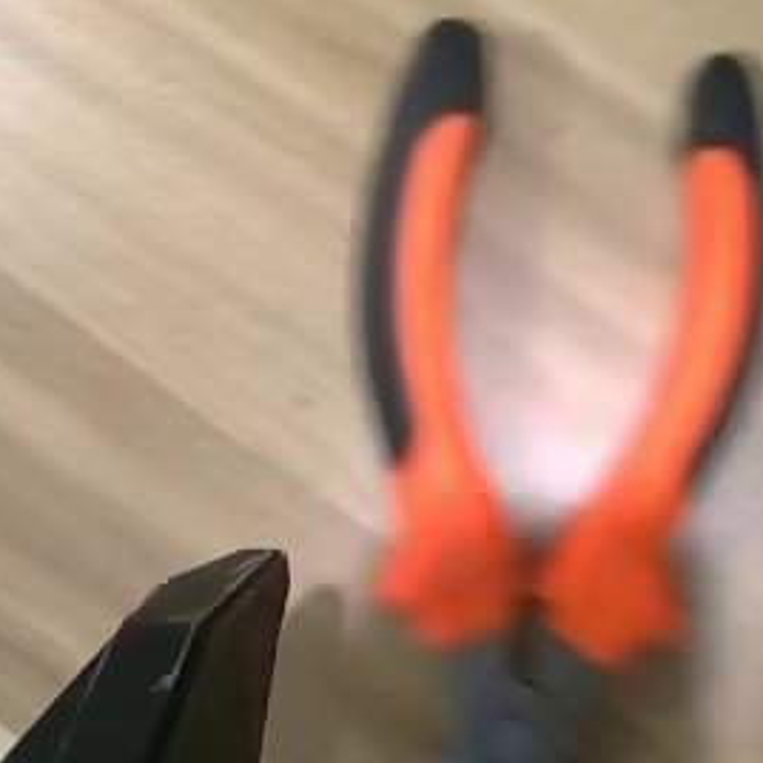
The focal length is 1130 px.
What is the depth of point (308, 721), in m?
0.169
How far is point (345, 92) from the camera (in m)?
0.176
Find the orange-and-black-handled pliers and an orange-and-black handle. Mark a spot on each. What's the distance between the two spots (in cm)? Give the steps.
Orange-and-black-handled pliers: at (536, 636), depth ≈ 16.5 cm
Orange-and-black handle: at (610, 596), depth ≈ 16.2 cm
Gap across the image ≈ 1.2 cm
Depth gap = 16.5 − 16.2 = 0.3 cm
Total distance = √(gap across the image² + depth gap²) = √(1.2² + 0.3²) = 1.2 cm
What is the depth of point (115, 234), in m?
0.176
